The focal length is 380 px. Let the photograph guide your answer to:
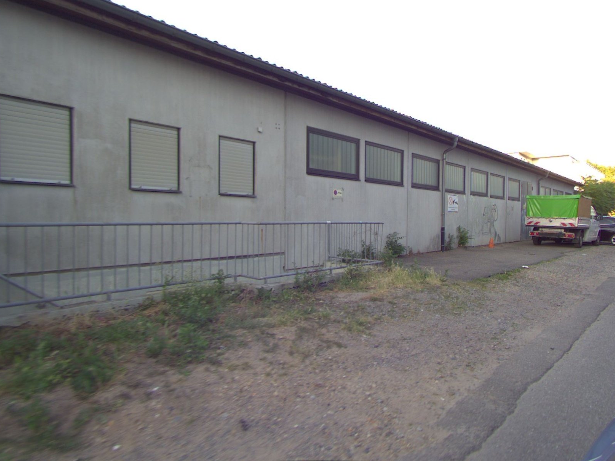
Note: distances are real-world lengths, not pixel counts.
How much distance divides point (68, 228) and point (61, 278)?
2.10 ft

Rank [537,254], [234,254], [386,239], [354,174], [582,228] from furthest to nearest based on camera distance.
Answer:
[582,228] → [537,254] → [386,239] → [354,174] → [234,254]

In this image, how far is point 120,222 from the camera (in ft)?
15.2

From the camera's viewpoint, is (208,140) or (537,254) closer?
(208,140)

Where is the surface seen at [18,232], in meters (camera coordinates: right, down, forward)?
(-3.57, 0.02, 4.87)

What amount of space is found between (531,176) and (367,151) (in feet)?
47.6

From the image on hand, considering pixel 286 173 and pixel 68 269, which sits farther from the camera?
pixel 286 173

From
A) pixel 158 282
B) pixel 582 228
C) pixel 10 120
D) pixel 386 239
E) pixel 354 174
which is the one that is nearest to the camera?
pixel 10 120

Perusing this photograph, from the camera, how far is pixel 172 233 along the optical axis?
6186mm

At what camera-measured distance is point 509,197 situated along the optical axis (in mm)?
17631

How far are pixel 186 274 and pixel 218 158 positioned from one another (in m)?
2.37

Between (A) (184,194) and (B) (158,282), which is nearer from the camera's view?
(B) (158,282)

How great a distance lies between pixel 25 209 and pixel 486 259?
10.1m

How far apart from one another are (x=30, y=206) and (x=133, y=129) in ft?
5.56

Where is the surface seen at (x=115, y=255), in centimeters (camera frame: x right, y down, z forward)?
(-278, 35, 565)

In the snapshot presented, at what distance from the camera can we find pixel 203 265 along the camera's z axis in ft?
17.9

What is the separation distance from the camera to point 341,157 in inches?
372

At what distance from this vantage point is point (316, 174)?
8533 millimetres

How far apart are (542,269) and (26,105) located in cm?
1052

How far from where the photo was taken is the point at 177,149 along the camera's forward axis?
631 centimetres

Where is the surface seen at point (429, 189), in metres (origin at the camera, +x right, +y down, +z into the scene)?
(3.96, -1.28, 12.19)

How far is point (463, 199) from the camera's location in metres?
14.0

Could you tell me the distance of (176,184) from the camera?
632 cm
